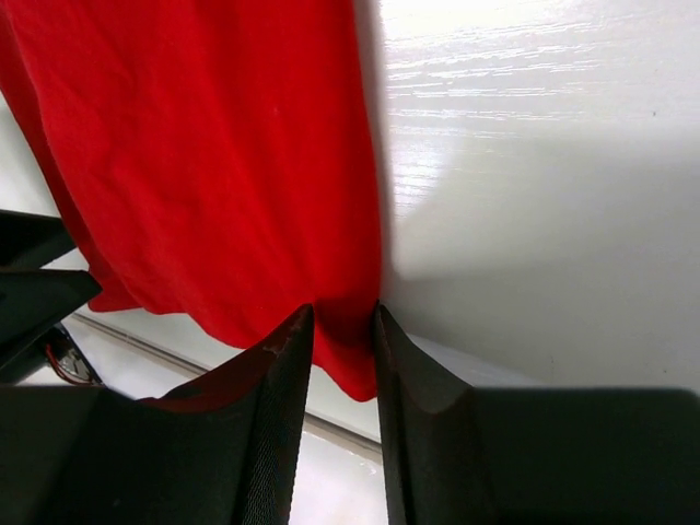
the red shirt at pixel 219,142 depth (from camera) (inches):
5.3
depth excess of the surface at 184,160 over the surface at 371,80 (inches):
1.6
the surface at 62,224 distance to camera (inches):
9.6
